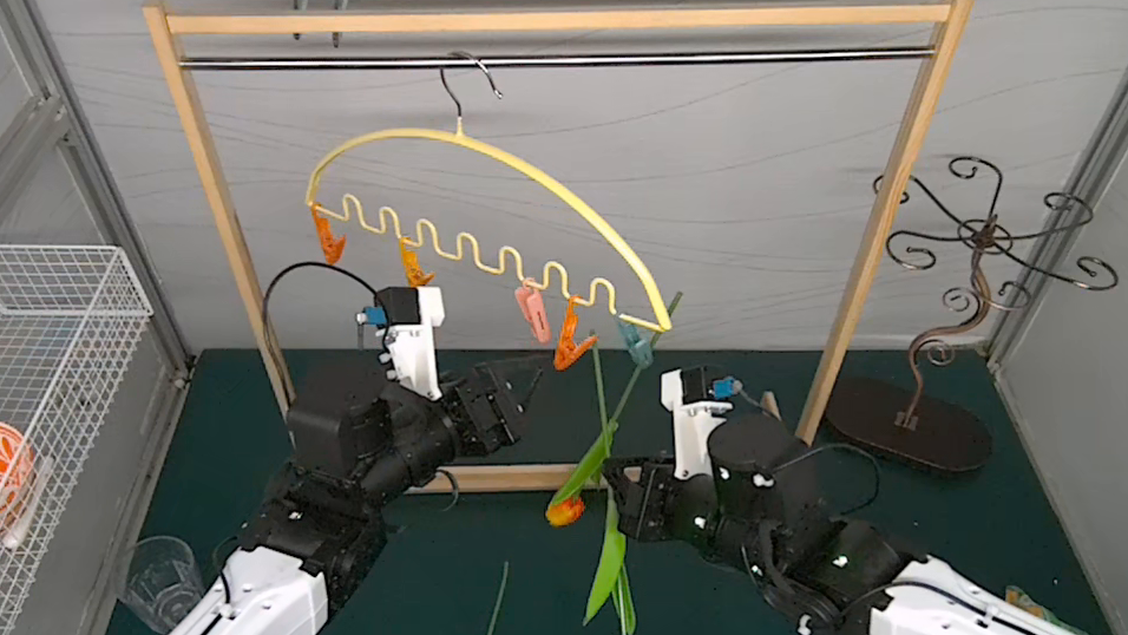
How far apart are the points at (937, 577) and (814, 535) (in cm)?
8.9
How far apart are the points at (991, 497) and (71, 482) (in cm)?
103.1
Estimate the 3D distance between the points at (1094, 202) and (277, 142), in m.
0.988
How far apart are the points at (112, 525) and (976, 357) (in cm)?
122.7
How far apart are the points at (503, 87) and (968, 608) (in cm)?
50.2
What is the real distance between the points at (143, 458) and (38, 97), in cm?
47.0
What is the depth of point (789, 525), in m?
0.593
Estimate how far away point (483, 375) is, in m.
0.679
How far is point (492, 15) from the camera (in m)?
0.639
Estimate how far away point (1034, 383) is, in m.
1.247
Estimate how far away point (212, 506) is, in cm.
107.3
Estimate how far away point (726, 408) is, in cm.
70.6
